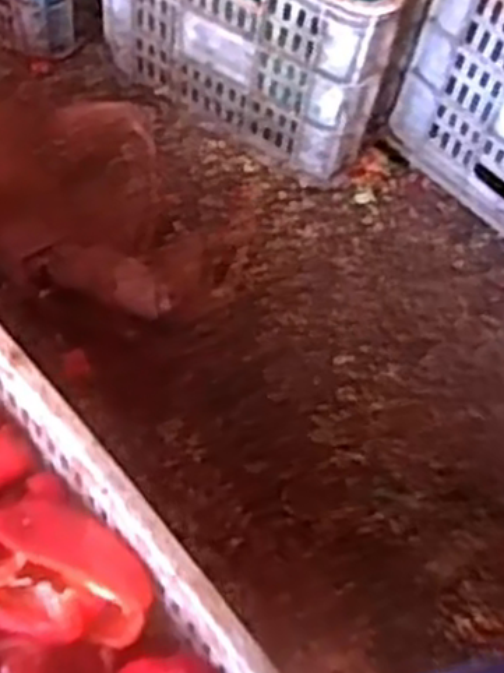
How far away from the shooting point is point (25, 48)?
1.229 metres

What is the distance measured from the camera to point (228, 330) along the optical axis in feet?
3.592

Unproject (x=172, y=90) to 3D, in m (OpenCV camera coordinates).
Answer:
(-0.092, -0.287, 1.213)

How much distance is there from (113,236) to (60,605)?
486 mm

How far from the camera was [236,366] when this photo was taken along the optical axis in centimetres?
107.8

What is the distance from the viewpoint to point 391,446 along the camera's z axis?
1.076 meters

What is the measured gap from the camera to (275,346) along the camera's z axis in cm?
109.8

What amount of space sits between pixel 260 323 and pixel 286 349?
0.128 ft

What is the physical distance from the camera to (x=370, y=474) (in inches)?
41.68

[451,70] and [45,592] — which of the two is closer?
[45,592]

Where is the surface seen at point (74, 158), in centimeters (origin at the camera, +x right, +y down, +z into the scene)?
(-19.8, -19.8, 116.2)

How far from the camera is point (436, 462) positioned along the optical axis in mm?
1079

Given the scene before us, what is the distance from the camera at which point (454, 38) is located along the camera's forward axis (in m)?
1.074

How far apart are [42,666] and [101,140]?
64.0 cm

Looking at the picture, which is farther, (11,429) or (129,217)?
(129,217)

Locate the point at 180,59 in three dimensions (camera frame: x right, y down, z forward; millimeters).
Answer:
(-78, -309, 1155)

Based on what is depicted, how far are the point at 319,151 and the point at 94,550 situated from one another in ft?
1.865

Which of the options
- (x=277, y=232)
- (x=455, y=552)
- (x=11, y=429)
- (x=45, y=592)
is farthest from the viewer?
(x=277, y=232)

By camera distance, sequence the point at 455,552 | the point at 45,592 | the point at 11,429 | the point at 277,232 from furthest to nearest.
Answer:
1. the point at 277,232
2. the point at 455,552
3. the point at 11,429
4. the point at 45,592

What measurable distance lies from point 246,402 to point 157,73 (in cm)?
40.7

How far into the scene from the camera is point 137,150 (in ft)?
3.915

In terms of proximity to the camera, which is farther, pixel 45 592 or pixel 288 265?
pixel 288 265

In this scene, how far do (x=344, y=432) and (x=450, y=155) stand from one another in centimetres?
33.8
